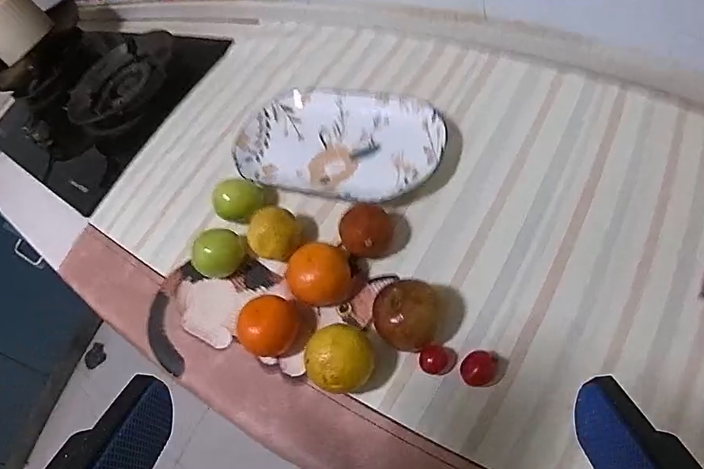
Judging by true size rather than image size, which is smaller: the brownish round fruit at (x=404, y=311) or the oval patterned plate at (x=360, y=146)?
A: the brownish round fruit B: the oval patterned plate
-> A: the brownish round fruit
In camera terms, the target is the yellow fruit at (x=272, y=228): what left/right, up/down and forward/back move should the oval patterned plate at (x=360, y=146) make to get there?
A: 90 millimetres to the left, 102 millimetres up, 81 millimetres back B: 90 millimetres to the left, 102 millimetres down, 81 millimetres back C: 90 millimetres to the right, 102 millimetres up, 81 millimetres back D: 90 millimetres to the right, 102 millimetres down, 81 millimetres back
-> B: 90 millimetres to the left, 102 millimetres down, 81 millimetres back
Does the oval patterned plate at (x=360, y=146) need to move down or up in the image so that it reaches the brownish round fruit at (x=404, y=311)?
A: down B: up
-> A: down
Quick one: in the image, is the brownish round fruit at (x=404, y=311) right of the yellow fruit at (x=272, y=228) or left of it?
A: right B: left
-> A: right
